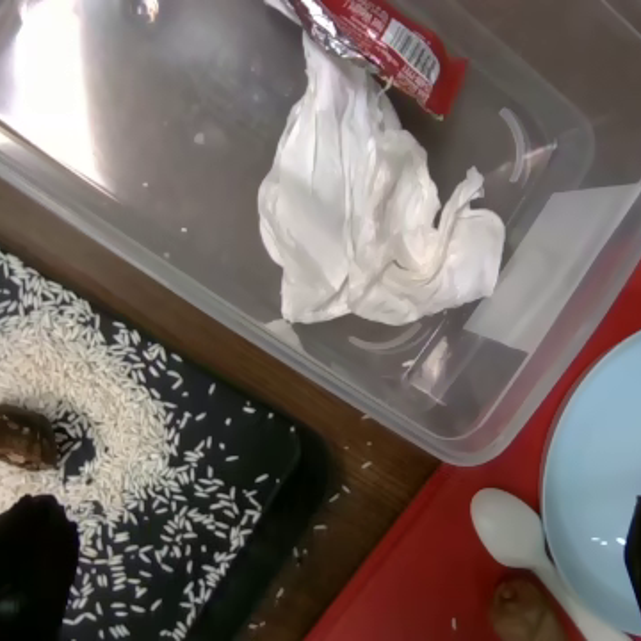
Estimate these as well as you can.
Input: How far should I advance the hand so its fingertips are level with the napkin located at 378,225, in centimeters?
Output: 19.4
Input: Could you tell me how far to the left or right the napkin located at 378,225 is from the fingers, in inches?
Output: 0.5 to the right
